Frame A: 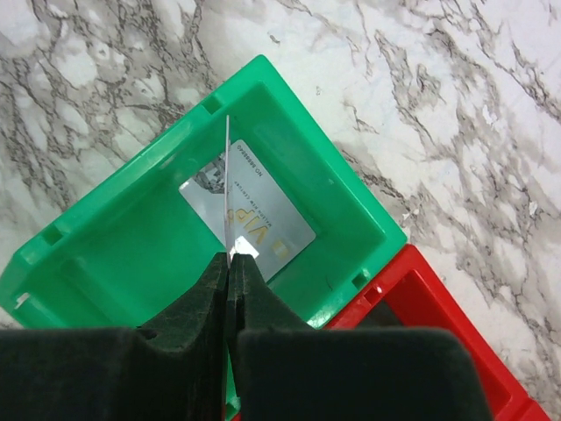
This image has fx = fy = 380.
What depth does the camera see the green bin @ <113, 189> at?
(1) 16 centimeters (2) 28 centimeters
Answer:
(1) 16 centimeters
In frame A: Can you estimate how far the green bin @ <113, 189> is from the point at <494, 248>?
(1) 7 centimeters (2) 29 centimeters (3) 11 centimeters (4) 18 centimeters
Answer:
(2) 29 centimeters
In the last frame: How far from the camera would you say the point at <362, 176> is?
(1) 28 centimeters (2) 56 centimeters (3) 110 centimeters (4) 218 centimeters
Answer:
(1) 28 centimeters
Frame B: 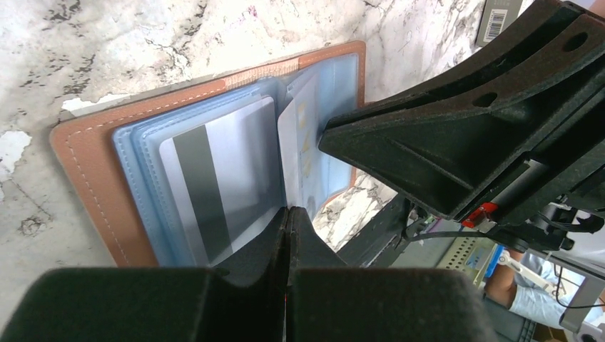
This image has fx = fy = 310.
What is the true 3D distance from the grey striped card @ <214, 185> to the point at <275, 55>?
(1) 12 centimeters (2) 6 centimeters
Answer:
(2) 6 centimeters
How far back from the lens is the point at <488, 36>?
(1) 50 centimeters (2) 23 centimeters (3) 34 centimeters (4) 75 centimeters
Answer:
(3) 34 centimeters
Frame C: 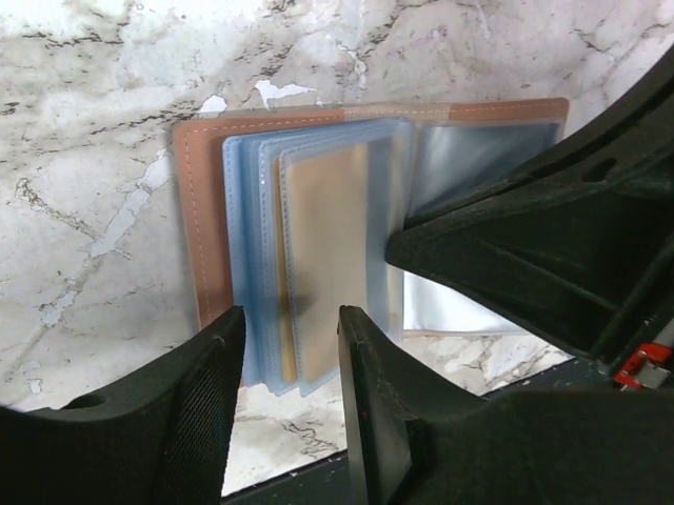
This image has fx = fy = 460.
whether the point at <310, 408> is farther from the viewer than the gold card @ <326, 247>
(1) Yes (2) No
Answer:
(1) Yes
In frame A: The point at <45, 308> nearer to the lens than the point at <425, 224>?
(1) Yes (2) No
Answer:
(1) Yes
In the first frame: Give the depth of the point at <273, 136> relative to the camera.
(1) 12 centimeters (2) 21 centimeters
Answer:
(2) 21 centimeters
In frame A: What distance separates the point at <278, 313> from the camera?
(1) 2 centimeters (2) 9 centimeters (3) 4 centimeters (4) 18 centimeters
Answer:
(2) 9 centimeters
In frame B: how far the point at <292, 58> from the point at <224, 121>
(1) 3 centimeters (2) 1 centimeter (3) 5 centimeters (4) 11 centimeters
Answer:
(3) 5 centimeters
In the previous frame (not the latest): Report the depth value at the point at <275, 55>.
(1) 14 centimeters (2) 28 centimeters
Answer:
(1) 14 centimeters
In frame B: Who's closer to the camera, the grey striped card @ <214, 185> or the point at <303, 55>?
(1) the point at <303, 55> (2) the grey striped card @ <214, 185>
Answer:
(2) the grey striped card @ <214, 185>
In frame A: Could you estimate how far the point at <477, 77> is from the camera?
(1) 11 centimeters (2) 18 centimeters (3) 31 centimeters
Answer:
(3) 31 centimeters
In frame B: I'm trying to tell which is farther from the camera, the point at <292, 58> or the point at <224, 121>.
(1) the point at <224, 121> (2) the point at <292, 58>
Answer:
(2) the point at <292, 58>
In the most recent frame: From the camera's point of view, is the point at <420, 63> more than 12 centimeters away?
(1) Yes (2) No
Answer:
(1) Yes
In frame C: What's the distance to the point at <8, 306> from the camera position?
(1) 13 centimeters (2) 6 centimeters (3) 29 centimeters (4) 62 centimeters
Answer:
(1) 13 centimeters
